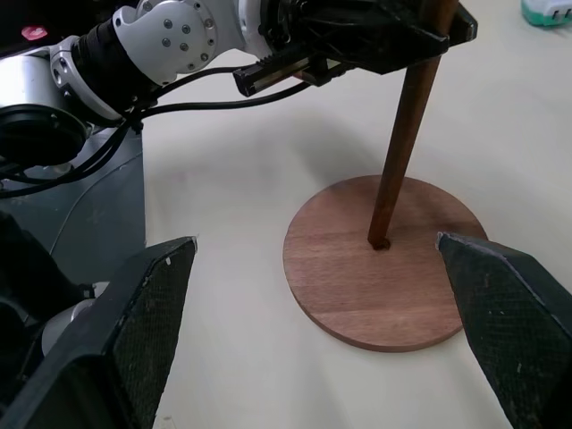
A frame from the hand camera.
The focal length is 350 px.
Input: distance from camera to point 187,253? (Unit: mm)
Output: approx. 95 mm
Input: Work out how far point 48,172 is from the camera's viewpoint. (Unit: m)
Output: approx. 0.283 m
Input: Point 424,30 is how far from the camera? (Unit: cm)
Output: approx. 12.4 cm
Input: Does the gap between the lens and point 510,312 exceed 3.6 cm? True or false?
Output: true
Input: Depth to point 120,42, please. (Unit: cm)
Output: approx. 23.6 cm
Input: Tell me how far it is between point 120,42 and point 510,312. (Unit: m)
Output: approx. 0.264 m
